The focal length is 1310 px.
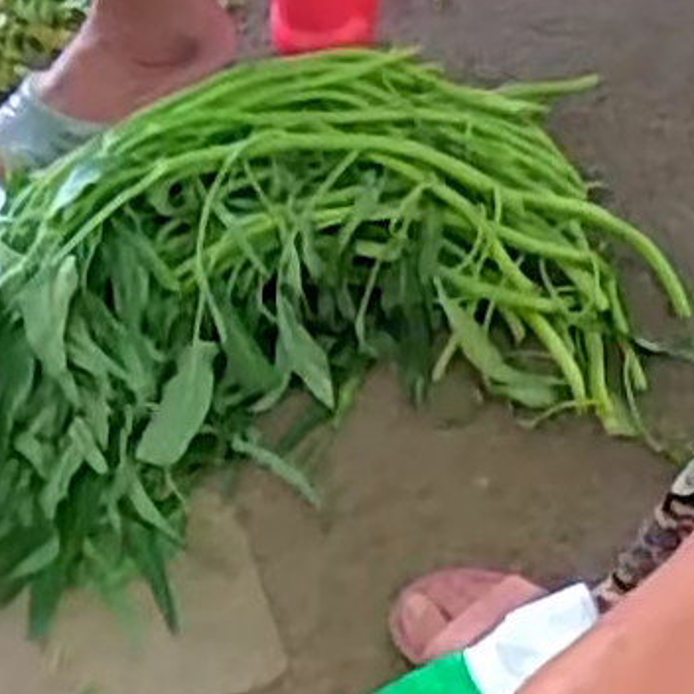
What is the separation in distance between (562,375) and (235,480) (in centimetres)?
22.8

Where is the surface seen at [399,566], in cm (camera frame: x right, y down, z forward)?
(3.3, 13.8, 81.7)

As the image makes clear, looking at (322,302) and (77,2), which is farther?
(77,2)

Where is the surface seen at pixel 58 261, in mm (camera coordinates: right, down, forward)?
(-168, -50, 798)

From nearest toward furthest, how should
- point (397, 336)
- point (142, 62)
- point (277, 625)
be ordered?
point (277, 625) → point (397, 336) → point (142, 62)

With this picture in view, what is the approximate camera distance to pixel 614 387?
0.862 meters

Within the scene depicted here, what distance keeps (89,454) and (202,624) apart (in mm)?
126

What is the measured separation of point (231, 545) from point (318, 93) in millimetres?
302

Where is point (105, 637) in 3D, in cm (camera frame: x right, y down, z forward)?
(-14.4, 17.5, 79.7)

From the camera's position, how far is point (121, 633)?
0.800m

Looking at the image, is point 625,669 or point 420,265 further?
point 420,265

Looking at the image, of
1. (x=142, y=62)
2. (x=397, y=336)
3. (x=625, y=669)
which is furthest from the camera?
(x=142, y=62)

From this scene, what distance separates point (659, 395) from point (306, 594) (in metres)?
0.269

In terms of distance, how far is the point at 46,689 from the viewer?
775 mm

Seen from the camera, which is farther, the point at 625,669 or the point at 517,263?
the point at 517,263

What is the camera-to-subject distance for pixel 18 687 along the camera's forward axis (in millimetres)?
780

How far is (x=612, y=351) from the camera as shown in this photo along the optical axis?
869 mm

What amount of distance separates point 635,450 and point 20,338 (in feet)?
1.272

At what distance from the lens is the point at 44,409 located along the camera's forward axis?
2.676ft

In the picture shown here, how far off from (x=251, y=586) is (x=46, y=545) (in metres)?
0.126

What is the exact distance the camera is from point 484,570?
0.795m

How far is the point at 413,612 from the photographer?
77.2 centimetres

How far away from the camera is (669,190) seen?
3.187ft
